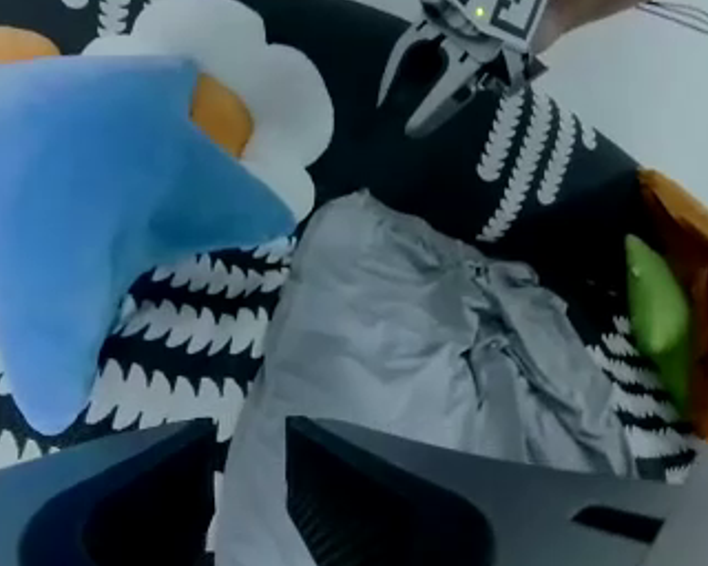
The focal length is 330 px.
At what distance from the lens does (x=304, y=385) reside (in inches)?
10.00

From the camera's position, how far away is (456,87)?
29.0 cm

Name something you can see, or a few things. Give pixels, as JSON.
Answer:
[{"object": "blue star-shaped pillow", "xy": [58, 215]}]

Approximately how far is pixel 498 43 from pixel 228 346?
34.1cm

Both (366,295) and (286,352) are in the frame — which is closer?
(286,352)

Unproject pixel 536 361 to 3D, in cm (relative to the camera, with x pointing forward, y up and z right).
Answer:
(38.1, -8.8, 20.8)

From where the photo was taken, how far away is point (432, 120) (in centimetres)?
31.7

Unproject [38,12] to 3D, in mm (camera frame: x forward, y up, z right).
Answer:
(232, 379, -398)

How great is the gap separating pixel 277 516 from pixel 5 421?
175 millimetres

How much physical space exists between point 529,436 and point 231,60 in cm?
51.9

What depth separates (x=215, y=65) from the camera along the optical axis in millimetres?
333

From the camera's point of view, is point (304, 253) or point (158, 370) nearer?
point (158, 370)

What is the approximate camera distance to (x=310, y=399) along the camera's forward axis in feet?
0.812

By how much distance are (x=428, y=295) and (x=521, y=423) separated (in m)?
0.163

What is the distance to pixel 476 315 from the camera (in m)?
0.397

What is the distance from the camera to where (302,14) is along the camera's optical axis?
1.169 ft

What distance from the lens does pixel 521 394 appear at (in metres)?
0.340
